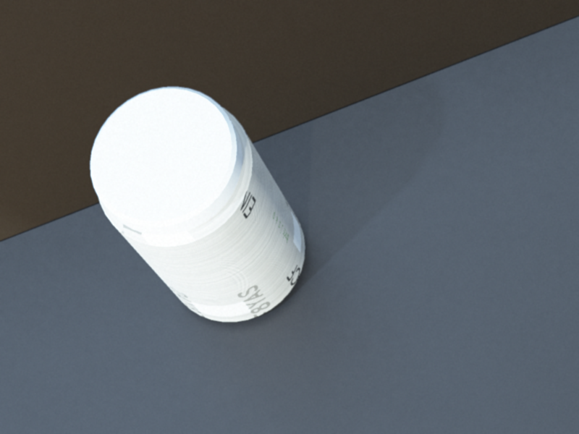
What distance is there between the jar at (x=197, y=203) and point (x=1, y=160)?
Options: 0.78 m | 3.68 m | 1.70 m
0.78 m
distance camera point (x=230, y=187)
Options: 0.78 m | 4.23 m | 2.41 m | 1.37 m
0.78 m
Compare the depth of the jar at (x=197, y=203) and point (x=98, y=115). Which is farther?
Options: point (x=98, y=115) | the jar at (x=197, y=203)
point (x=98, y=115)
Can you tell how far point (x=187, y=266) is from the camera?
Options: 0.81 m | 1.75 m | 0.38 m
0.81 m
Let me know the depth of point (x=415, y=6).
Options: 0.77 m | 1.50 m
1.50 m
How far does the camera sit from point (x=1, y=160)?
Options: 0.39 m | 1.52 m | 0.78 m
1.52 m
